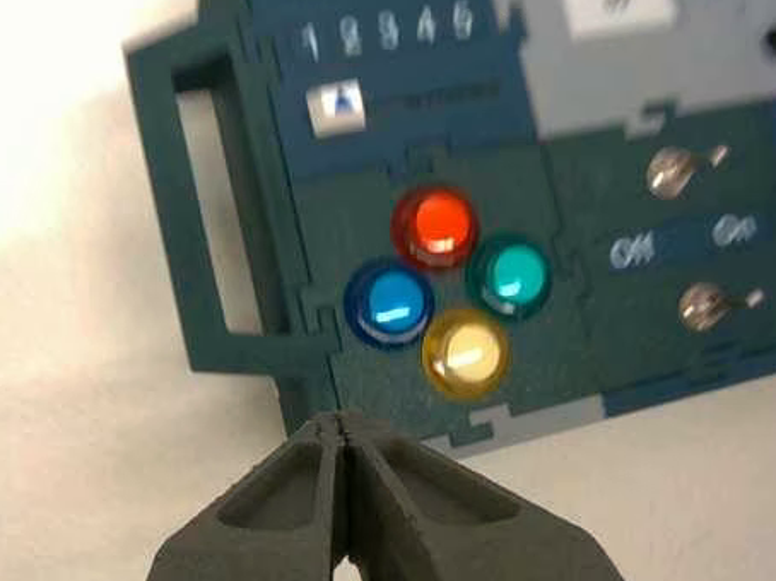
<question>Does a 2 centimetres opening suffice to grasp the yellow button at (464, 352) across its width? Answer yes or no.</question>
<answer>no</answer>
<question>Between the blue button at (390, 303) and the teal button at (510, 275), what's the distance, in centimeters?</question>
<answer>4.6 centimetres</answer>
<question>Tell me how wide the blue button at (390, 303) is. Give it in centimeters.</question>
<answer>3.0 centimetres</answer>
<question>What's the minimum gripper opening that fits around the red button at (436, 223), in centimeters?</question>
<answer>3.2 centimetres</answer>
<question>Checking: how far is the yellow button at (464, 352) from the red button at (436, 223), in centimeters?</question>
<answer>4.8 centimetres</answer>
